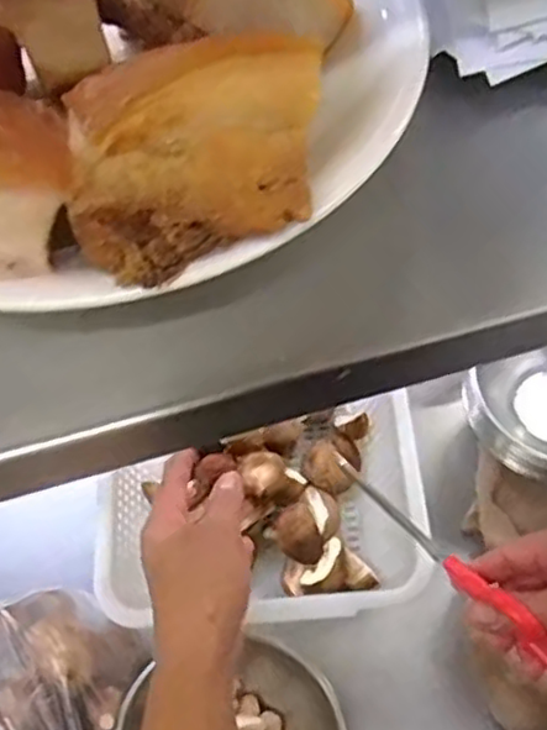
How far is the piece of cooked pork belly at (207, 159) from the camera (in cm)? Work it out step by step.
Opposite edges: (63, 100), (319, 100)
Physical size ≈ 7.4 cm
Size in the image = 319 - 63 = 256 px
Focal length ≈ 780 px
Distance from the camera = focal length · physical size / size in the image = 780 · 7.4 / 256 = 22.5 cm
